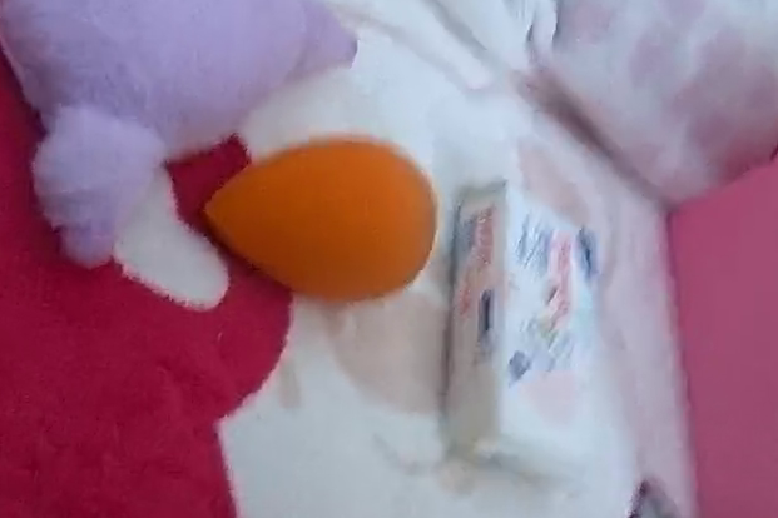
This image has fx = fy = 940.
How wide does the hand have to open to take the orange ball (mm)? 49
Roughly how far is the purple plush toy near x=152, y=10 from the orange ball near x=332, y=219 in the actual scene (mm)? 63
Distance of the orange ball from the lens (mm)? 210
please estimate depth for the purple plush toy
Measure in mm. 171
